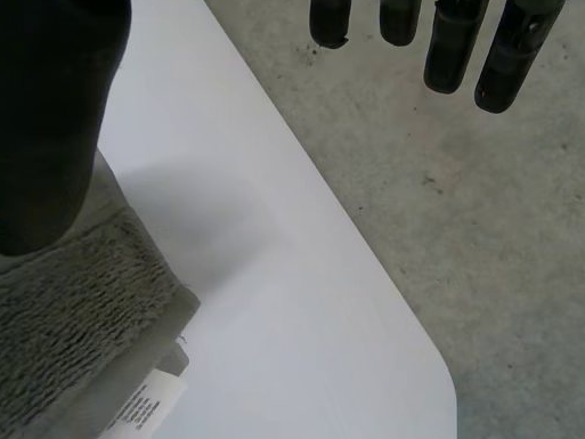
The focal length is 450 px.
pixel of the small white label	(135, 417)
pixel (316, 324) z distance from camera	0.361 meters
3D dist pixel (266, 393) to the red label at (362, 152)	no red label in this image
